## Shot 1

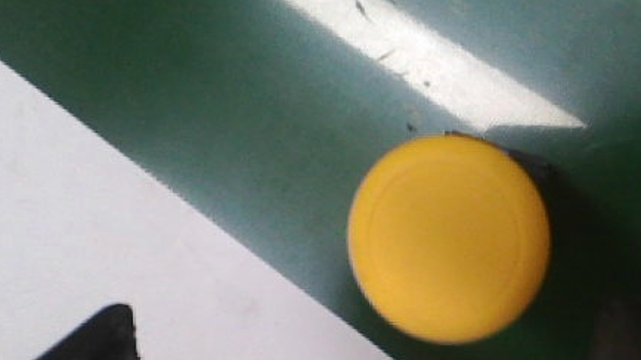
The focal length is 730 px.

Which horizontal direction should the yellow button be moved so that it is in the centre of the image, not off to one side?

Left.

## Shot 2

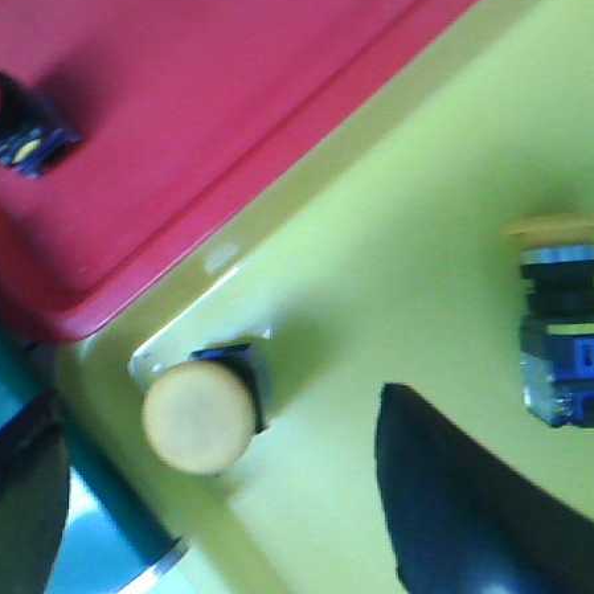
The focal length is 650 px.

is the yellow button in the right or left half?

Left.

